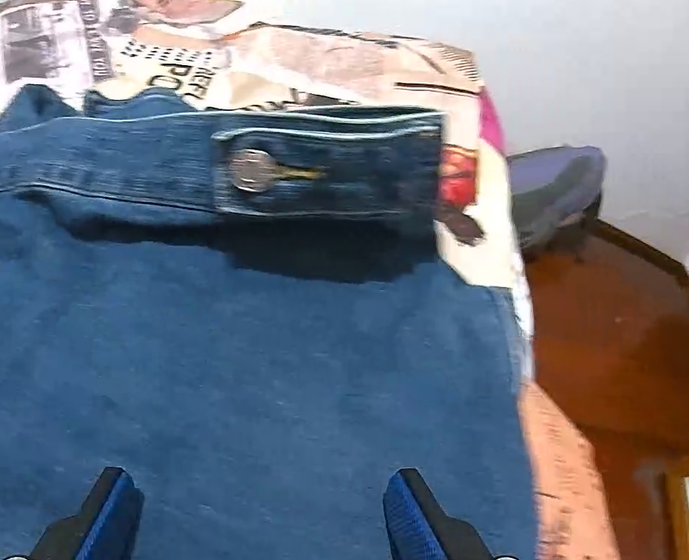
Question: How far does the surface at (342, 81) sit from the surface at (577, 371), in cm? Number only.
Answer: 94.2

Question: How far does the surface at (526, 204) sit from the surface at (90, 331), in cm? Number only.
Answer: 126.7

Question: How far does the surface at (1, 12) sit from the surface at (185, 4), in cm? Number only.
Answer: 27.4

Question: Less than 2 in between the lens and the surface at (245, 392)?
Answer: No.

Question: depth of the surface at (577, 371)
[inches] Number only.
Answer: 42.7

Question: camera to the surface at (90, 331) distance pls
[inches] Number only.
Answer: 5.8

